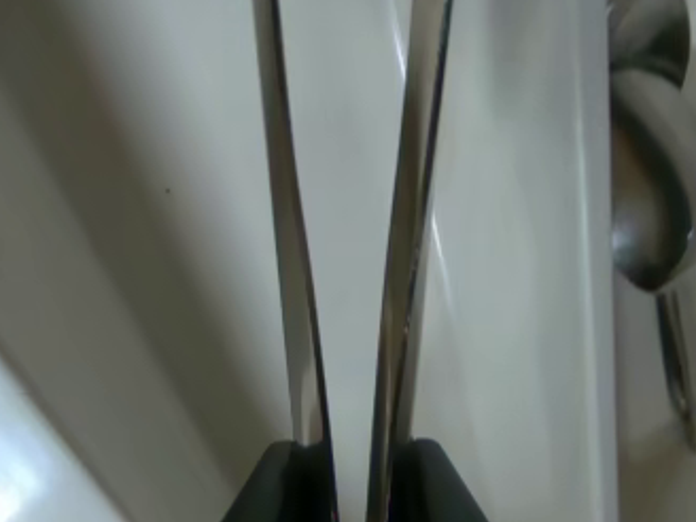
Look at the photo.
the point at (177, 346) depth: 0.158 m
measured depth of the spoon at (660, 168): 0.174 m
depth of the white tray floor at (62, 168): 0.128 m
